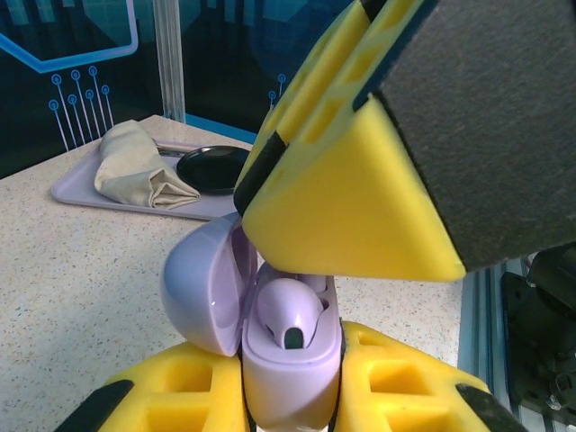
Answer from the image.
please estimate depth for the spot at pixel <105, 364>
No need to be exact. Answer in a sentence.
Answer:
The camera is 33cm from the spot at pixel <105, 364>.
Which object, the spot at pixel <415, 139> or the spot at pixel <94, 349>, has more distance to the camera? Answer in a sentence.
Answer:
The spot at pixel <94, 349> is more distant.
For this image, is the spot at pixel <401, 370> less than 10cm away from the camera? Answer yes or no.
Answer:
Yes.
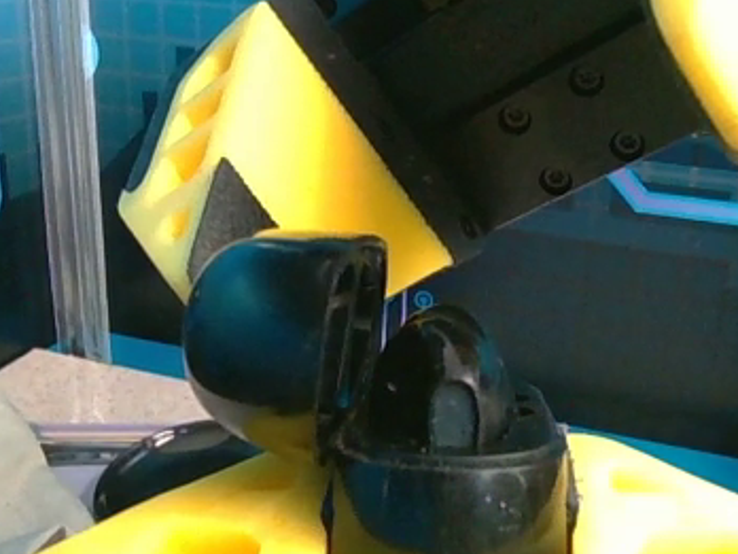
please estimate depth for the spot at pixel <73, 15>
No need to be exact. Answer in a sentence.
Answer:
The camera is 76cm from the spot at pixel <73, 15>.
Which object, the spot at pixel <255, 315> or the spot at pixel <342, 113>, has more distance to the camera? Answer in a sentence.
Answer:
The spot at pixel <342, 113> is more distant.
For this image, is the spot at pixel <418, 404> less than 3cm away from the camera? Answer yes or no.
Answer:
No.
